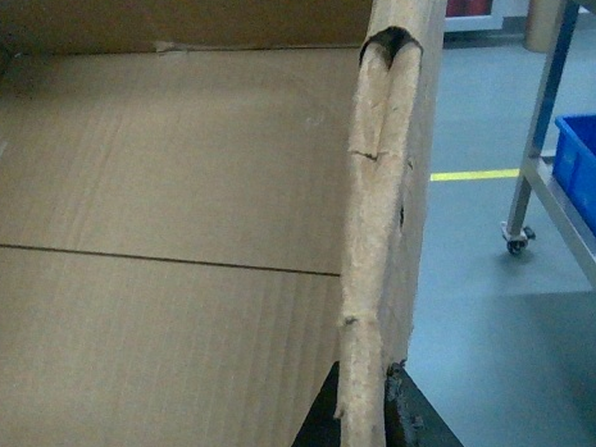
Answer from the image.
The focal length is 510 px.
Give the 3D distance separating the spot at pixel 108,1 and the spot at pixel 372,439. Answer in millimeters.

325

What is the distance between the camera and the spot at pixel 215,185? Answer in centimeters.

29.8

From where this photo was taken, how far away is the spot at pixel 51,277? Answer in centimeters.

29.5

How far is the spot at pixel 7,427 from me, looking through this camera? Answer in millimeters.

263

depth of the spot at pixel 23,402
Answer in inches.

10.5

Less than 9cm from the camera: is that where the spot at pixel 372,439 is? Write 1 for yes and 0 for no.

1

